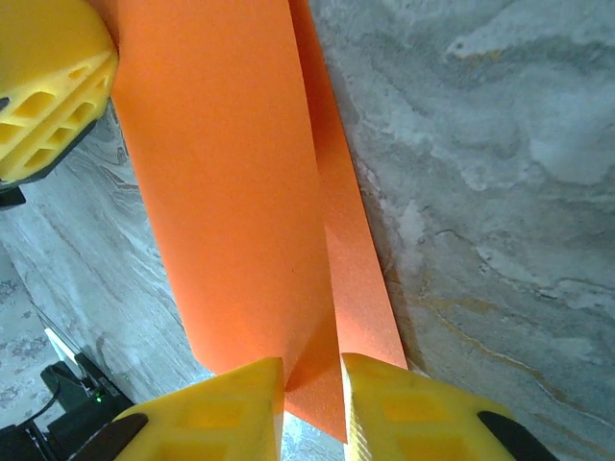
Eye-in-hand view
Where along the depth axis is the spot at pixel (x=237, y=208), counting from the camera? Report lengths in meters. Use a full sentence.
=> The spot at pixel (x=237, y=208) lies at roughly 0.114m from the camera.
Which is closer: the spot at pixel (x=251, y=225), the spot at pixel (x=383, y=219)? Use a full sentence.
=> For the spot at pixel (x=251, y=225) versus the spot at pixel (x=383, y=219), closer to the camera is the spot at pixel (x=383, y=219).
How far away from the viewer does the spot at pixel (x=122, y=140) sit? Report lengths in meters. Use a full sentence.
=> From the lens, the spot at pixel (x=122, y=140) is about 0.149m away.
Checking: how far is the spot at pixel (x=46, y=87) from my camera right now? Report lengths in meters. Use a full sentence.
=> The z-distance from the camera to the spot at pixel (x=46, y=87) is 0.102m.
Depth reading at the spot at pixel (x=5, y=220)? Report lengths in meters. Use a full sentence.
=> From the viewpoint of this photo, the spot at pixel (x=5, y=220) is 0.433m away.
